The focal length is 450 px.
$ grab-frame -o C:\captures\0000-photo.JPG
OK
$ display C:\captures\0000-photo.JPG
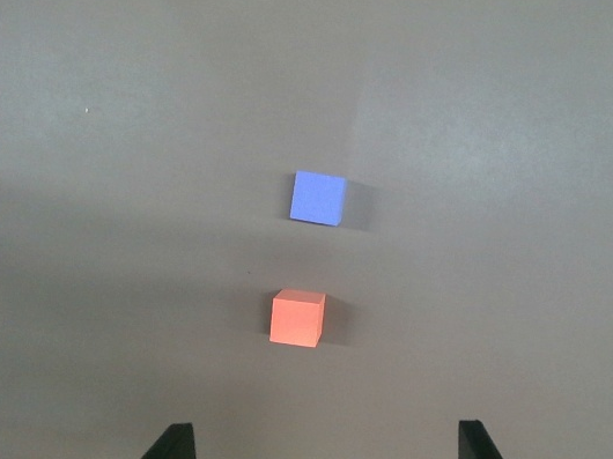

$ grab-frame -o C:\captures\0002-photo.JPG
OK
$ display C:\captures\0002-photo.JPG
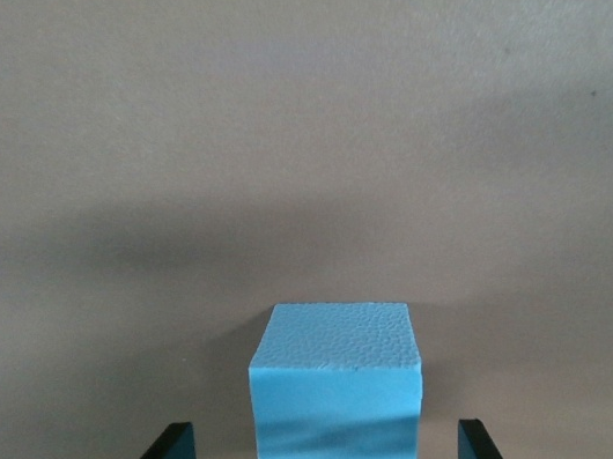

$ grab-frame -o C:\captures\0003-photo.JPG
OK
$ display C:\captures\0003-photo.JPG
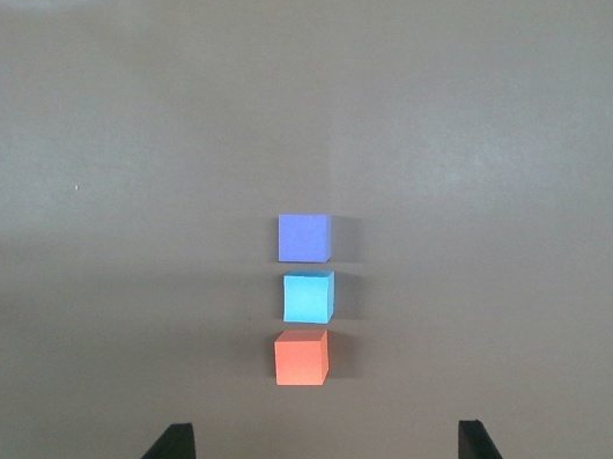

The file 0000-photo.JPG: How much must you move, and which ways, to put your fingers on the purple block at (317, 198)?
left: 35 mm, then up: 98 mm, then forward: 412 mm
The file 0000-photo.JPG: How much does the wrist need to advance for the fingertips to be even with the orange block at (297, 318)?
424 mm
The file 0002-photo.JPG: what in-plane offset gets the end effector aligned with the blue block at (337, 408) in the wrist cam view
right: 4 mm, then up: 17 mm
